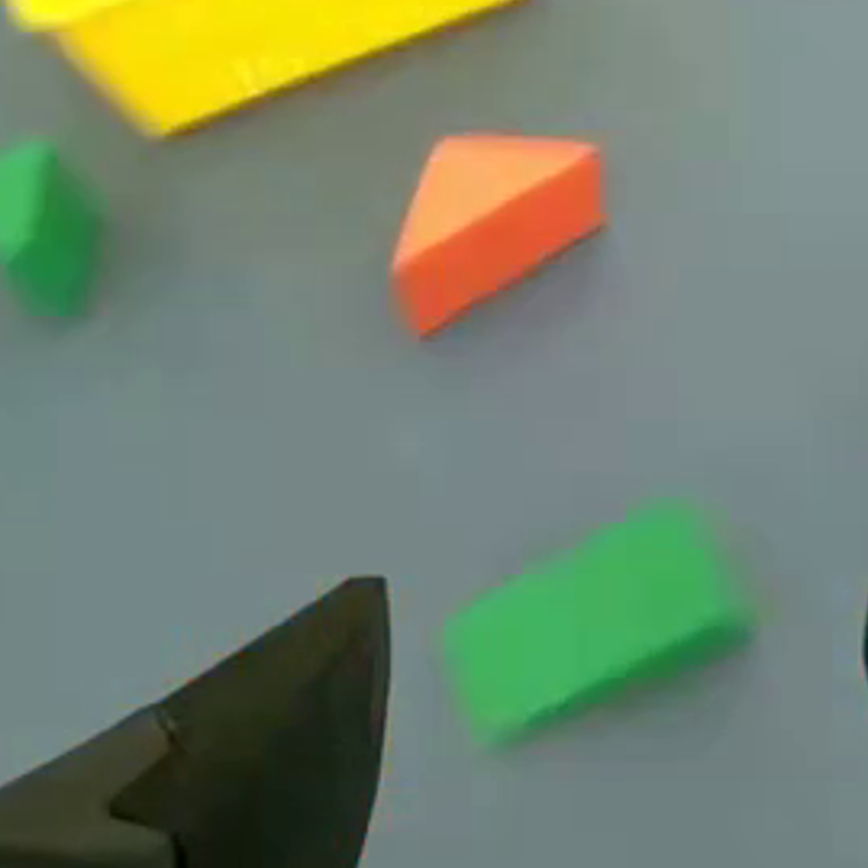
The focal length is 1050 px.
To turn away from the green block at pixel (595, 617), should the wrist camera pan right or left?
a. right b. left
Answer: b
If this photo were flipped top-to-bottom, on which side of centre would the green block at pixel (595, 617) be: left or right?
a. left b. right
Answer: b
